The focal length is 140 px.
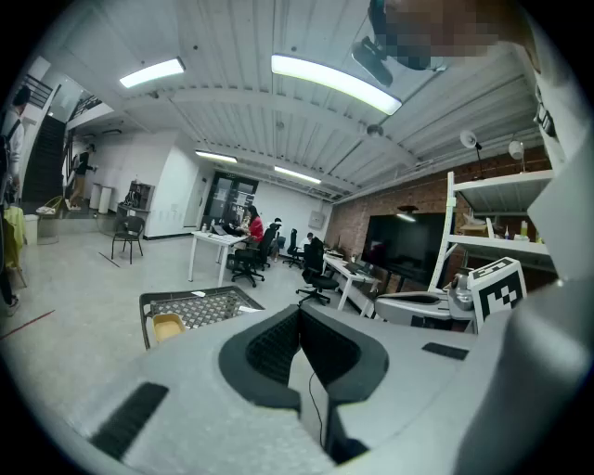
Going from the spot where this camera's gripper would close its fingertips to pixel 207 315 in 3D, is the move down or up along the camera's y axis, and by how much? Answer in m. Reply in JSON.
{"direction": "down", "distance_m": 0.337}

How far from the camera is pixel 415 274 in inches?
47.27

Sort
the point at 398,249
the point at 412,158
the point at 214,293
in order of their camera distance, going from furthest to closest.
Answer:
the point at 412,158, the point at 398,249, the point at 214,293

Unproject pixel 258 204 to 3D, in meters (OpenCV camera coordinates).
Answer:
(-1.413, -1.174, 5.001)

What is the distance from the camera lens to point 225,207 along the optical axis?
498.9cm

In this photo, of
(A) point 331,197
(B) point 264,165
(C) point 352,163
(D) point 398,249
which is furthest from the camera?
(A) point 331,197

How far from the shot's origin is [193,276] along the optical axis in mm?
1956

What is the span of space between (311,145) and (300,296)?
2998mm

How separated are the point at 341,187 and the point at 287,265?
9.360 ft

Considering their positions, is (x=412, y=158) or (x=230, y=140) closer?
(x=412, y=158)

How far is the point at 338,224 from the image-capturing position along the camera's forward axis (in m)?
4.438

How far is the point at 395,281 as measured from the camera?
1753 mm

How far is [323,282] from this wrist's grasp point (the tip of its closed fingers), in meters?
2.263

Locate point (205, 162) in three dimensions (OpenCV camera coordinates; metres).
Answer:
(-3.234, -2.613, 4.119)

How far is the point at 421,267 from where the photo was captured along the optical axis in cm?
114.4

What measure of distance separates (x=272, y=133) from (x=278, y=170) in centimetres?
97.5

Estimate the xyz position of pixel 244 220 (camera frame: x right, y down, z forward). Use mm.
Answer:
(-1535, -469, 3960)

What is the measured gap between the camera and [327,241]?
4.955 metres

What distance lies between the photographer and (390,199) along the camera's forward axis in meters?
2.395

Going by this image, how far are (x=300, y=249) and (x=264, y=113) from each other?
359.8cm

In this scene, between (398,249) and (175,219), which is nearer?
(398,249)

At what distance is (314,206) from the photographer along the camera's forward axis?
511.4 cm

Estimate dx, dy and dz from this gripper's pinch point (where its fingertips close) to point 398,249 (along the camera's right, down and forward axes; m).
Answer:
(1.227, 0.103, 1.366)

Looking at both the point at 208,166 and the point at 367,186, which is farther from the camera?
the point at 208,166

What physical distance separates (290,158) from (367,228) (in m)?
2.565

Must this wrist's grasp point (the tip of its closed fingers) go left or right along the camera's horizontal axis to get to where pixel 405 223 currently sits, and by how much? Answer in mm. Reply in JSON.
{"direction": "right", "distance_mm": 1311}

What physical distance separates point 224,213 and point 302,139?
4.009 meters
